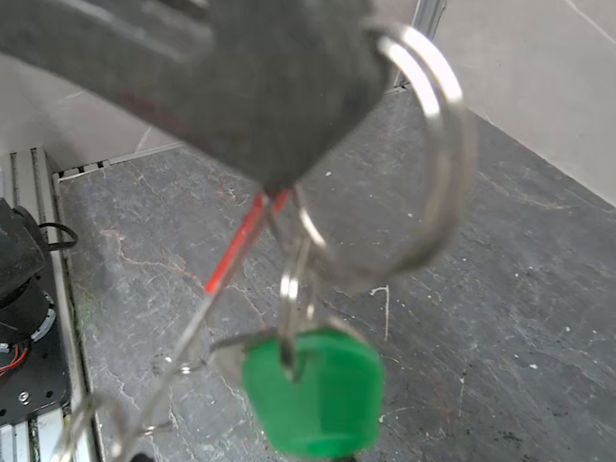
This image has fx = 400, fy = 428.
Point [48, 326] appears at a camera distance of 37.3 centimeters.
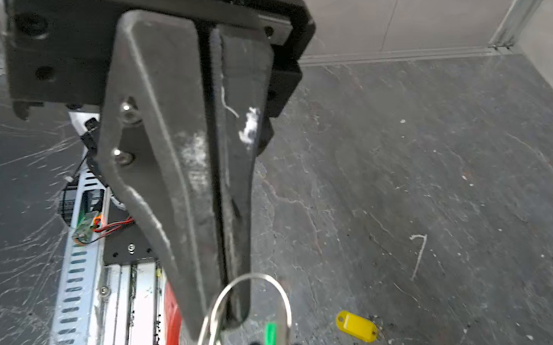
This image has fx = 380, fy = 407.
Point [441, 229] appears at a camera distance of 54.3 centimeters.
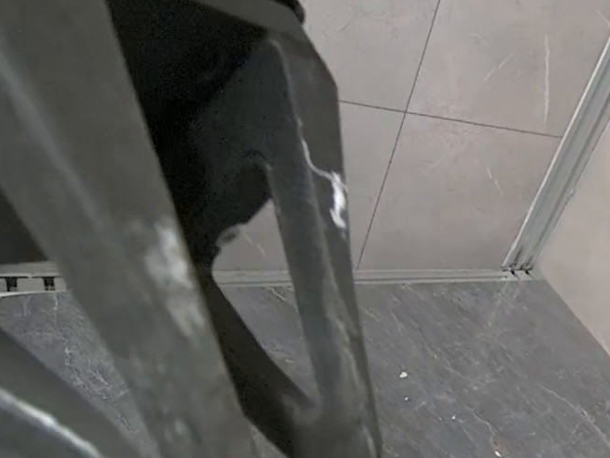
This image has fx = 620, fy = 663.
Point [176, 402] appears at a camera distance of 8.9 centimeters.
